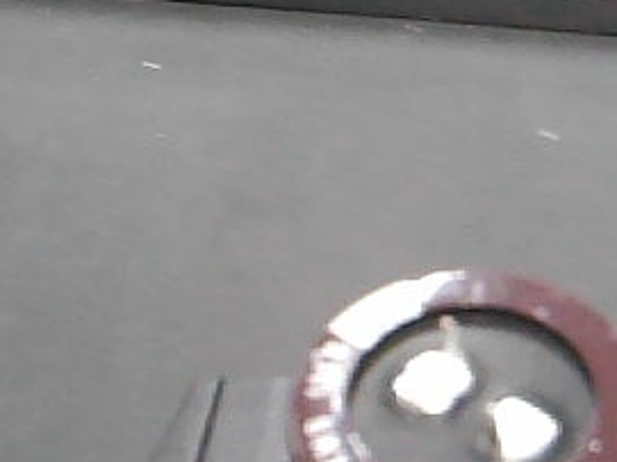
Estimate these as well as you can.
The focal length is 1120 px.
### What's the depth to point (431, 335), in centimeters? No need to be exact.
10 centimeters.

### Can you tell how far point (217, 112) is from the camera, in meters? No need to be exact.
0.81 meters.

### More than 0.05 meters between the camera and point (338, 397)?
Yes.

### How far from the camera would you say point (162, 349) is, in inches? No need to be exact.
24 inches.

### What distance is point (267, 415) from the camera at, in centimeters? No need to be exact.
11 centimeters.

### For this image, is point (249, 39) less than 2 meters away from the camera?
Yes.

